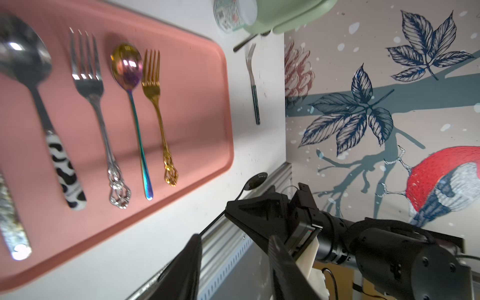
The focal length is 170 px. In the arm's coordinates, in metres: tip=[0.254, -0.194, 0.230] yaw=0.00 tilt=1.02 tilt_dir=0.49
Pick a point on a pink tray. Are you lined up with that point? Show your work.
Pink tray: at (64, 231)
Spot straight below the gripper: (101, 182)
Error right in the picture ≈ -0.036 m
Error up in the picture ≈ -0.047 m
Picture right, in the arm's axes = (cos(yaw), sin(yaw)) = (cos(0.00), sin(0.00)) = (1.000, 0.000)
Picture up, in the arm's axes = (-sin(yaw), cos(yaw)) = (0.000, 1.000)
Move = error right * picture right + error up * picture up = -0.036 * (1.000, 0.000) + (-0.047) * (0.000, 1.000) = (-0.036, -0.047) m
Target = tip + move = (0.254, -0.194) + (-0.036, -0.047) = (0.218, -0.241) m
Length of the move = sqrt((-0.036)^2 + (-0.047)^2) = 0.059 m
Lined up (within 0.02 m)? 0.059 >= 0.02, so no
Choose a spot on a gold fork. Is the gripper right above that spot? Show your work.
Gold fork: at (150, 78)
Spot straight below the gripper: (101, 182)
Error right in the picture ≈ 0.063 m
Error up in the picture ≈ 0.138 m
Picture right, in the arm's axes = (cos(yaw), sin(yaw)) = (cos(0.00), sin(0.00)) = (1.000, 0.000)
Picture up, in the arm's axes = (-sin(yaw), cos(yaw)) = (0.000, 1.000)
Move = error right * picture right + error up * picture up = 0.063 * (1.000, 0.000) + 0.138 * (0.000, 1.000) = (0.063, 0.138) m
Target = tip + move = (0.254, -0.194) + (0.063, 0.138) = (0.317, -0.056) m
Length of the move = sqrt(0.063^2 + 0.138^2) = 0.152 m
Lined up (within 0.02 m)? 0.152 >= 0.02, so no
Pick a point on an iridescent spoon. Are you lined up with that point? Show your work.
Iridescent spoon: at (127, 65)
Spot straight below the gripper: (101, 182)
Error right in the picture ≈ 0.024 m
Error up in the picture ≈ 0.141 m
Picture right, in the arm's axes = (cos(yaw), sin(yaw)) = (cos(0.00), sin(0.00)) = (1.000, 0.000)
Picture up, in the arm's axes = (-sin(yaw), cos(yaw)) = (0.000, 1.000)
Move = error right * picture right + error up * picture up = 0.024 * (1.000, 0.000) + 0.141 * (0.000, 1.000) = (0.024, 0.141) m
Target = tip + move = (0.254, -0.194) + (0.024, 0.141) = (0.278, -0.053) m
Length of the move = sqrt(0.024^2 + 0.141^2) = 0.143 m
Lined up (within 0.02 m)? 0.143 >= 0.02, so no
